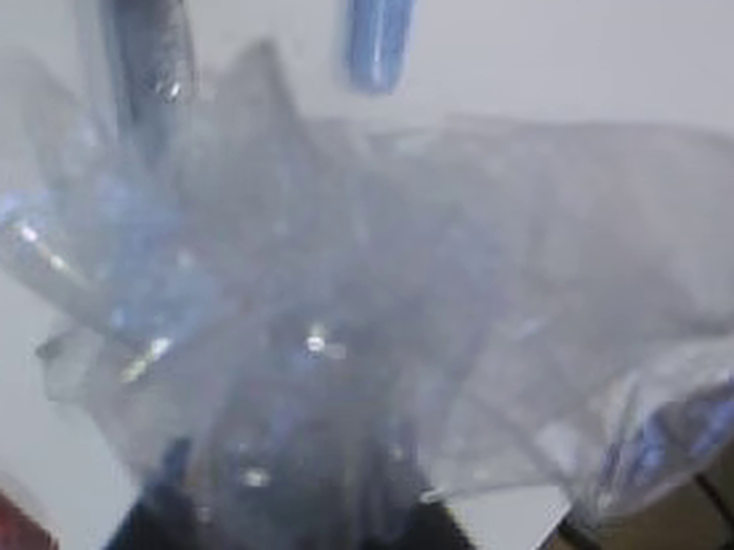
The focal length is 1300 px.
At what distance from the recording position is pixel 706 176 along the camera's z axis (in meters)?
0.421

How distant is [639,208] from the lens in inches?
15.82

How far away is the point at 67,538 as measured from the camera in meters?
0.287

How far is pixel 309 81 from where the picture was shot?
1.015ft

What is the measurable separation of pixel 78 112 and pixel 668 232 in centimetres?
21.0

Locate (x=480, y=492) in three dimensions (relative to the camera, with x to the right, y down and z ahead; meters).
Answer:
(0.031, 0.061, 0.378)

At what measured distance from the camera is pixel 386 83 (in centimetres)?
31.9

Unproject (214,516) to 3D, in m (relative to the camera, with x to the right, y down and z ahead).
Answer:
(-0.012, 0.019, 0.102)

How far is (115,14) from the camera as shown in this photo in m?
0.267

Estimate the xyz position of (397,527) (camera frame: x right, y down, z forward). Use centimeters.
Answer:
(0.2, 1.9, 10.2)

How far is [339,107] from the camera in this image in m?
0.317

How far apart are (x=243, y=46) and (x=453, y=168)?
76 millimetres

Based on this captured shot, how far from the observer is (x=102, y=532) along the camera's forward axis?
0.962 ft

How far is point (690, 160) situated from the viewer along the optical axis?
1.361ft
